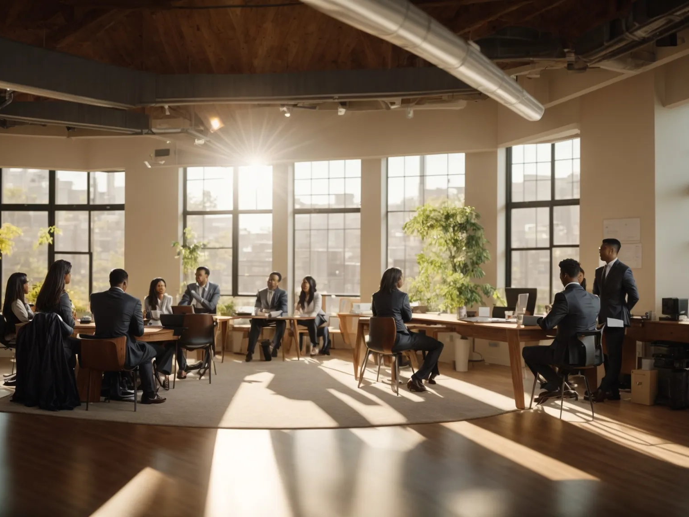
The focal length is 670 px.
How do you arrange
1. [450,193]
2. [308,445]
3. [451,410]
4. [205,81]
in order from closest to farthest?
1. [308,445]
2. [451,410]
3. [205,81]
4. [450,193]

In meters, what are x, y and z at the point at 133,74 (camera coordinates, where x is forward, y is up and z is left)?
(7.86, 2.19, 2.50)

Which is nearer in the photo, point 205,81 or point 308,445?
point 308,445

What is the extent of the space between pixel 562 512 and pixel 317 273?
8753 mm

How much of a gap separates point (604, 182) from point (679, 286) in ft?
5.10

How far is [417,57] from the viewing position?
8.83 meters

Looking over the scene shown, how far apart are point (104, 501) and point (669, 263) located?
668 centimetres

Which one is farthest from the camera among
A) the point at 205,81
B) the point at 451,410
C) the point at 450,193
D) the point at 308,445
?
the point at 450,193

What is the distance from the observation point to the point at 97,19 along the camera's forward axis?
7.10 m

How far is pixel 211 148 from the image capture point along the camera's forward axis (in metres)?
12.2

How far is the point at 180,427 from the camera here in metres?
5.94

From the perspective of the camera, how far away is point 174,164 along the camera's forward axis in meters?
12.2

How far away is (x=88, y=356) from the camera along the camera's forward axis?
21.4 ft

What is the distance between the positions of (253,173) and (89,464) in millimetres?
8525

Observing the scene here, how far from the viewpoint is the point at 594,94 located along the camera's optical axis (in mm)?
8845

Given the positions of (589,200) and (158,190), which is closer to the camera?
(589,200)

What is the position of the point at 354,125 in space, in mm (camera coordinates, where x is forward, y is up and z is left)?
(11731, 2314, -171)

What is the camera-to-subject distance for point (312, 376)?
29.0ft

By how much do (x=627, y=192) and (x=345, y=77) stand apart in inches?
145

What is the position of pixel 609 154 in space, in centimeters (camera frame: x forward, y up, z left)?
(854, 130, -331)

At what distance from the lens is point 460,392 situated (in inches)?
305

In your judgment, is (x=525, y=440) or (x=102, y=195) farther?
(x=102, y=195)

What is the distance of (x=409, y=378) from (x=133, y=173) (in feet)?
22.4
